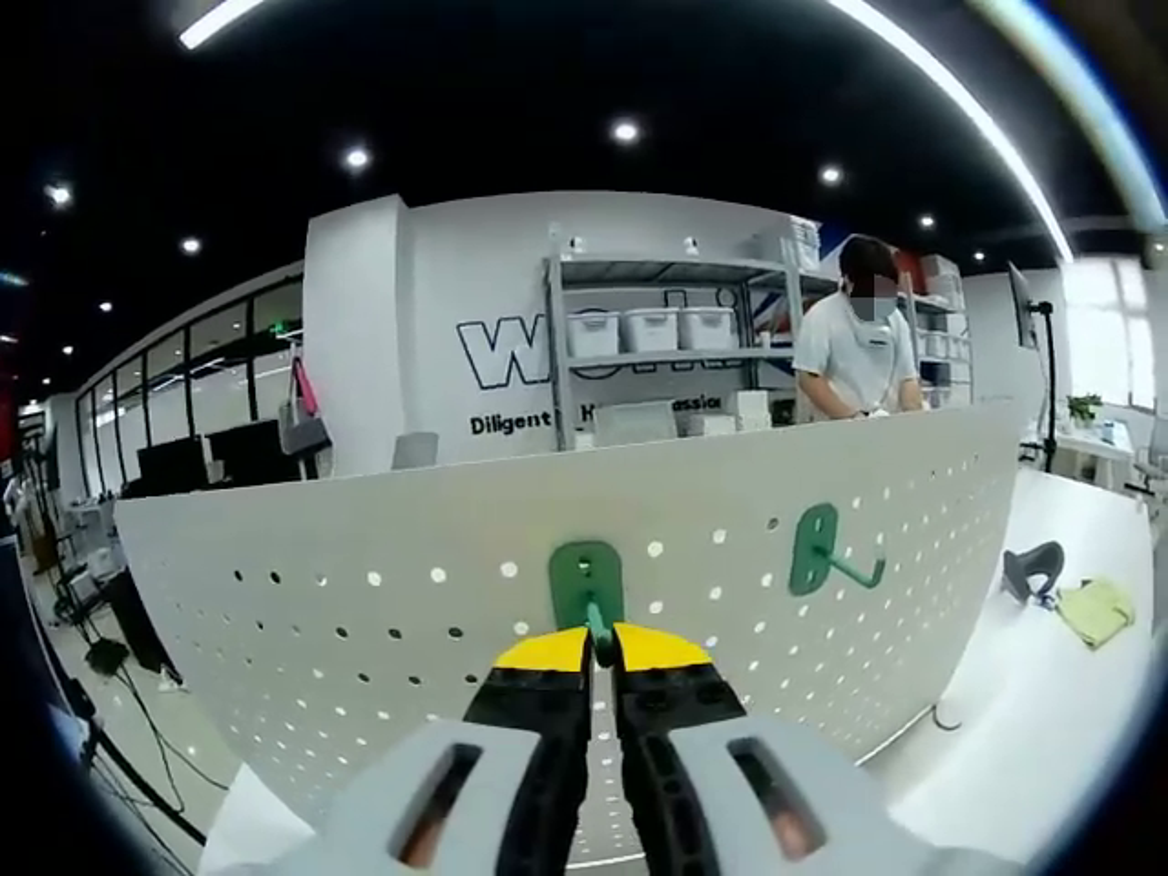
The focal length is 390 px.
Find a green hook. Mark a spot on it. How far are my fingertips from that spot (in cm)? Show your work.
Where the fingertips would meet: at (585, 595), depth ~ 12.4 cm
Green hook: at (584, 583), depth ~ 12.9 cm
Ahead = object depth - fingertip depth = 12.9 - 12.4 = 0.5 cm
Right of the fingertips ~ 0.0 cm
Down from the fingertips ~ -0.3 cm
Straight-line distance = sqrt(ahead**2 + right**2 + down**2) = sqrt(0.5**2 + 0.0**2 + (-0.3)**2) = 0.6 cm
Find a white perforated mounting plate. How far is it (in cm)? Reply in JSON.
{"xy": [365, 639], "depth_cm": 12.2}
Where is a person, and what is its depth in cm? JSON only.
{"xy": [860, 347], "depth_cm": 113.0}
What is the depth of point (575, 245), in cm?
184.4
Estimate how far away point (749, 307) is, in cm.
267.0
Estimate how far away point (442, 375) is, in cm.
238.3
